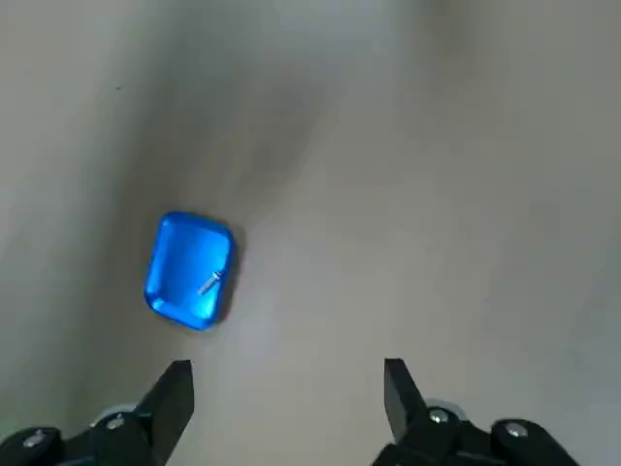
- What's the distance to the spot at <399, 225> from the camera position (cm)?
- ~32.0 centimeters
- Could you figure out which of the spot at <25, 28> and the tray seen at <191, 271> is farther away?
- the spot at <25, 28>
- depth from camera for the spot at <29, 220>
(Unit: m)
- ~0.468 meters
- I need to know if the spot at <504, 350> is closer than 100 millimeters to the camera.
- nope
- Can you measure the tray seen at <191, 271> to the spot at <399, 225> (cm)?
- ~20.9 centimeters
